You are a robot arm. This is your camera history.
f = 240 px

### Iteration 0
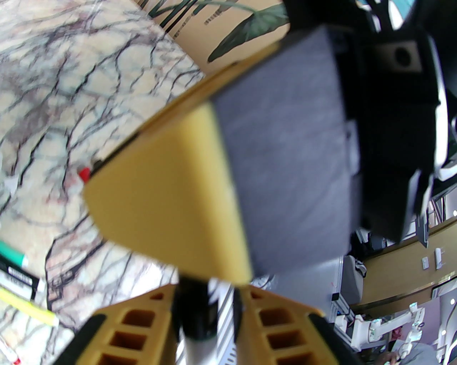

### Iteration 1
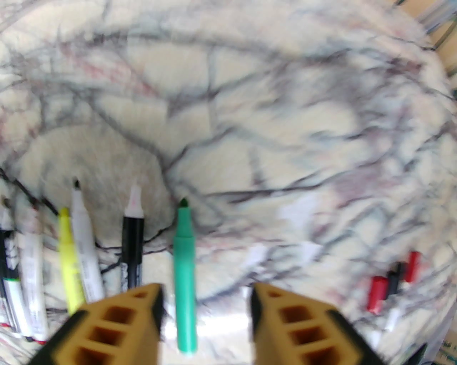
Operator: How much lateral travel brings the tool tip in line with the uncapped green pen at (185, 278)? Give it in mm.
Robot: 8 mm left
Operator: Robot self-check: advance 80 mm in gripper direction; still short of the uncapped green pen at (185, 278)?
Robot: Nope
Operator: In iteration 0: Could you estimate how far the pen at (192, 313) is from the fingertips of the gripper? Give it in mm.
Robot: 15 mm
